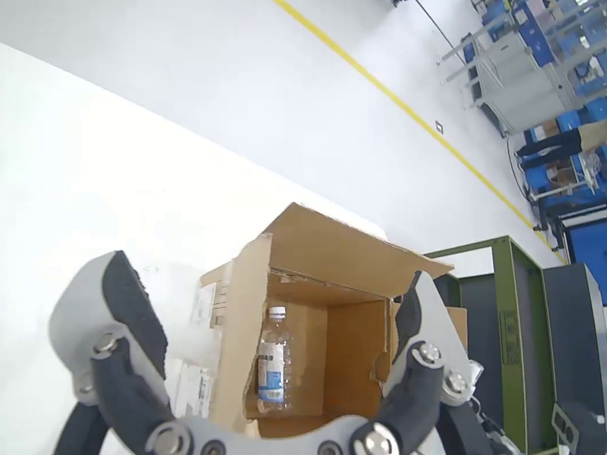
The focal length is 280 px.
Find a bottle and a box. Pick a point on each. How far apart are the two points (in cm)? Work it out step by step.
Bottle: at (274, 361), depth ≈ 45.4 cm
Box: at (336, 279), depth ≈ 41.1 cm
Difference across the image ≈ 16.7 cm
Depth difference = 45.4 − 41.1 = 4.3 cm
Distance = √(difference across the image² + depth difference²) = √(16.7² + 4.3²) = 17.2 cm
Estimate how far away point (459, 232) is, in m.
2.381
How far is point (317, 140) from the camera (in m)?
1.621
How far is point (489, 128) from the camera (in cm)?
341.0
